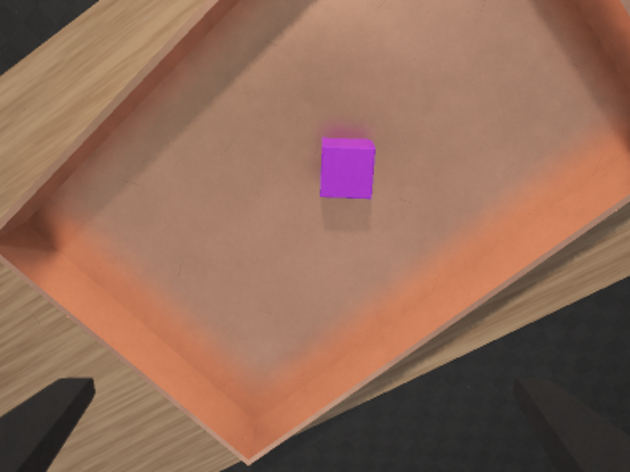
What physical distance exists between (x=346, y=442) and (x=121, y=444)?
155 mm

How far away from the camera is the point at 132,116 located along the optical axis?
0.243m

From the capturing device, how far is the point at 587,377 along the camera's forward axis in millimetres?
301

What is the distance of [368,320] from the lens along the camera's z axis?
0.930ft

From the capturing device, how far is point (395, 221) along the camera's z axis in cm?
26.1

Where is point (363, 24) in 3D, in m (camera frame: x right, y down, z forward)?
(0.023, -0.102, 0.226)

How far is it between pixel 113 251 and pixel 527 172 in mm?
233

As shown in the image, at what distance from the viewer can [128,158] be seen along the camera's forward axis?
251 millimetres

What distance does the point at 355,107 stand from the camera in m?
0.240

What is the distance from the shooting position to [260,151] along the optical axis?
249 mm

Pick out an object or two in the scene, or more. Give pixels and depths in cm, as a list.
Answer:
- block [347, 167]: 22.5 cm
- tray [390, 54]: 23.1 cm

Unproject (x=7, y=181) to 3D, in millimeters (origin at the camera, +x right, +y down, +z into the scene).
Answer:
(-169, -30, 260)

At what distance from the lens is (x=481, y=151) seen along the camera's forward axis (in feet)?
0.810

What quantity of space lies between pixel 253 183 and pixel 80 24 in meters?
0.113
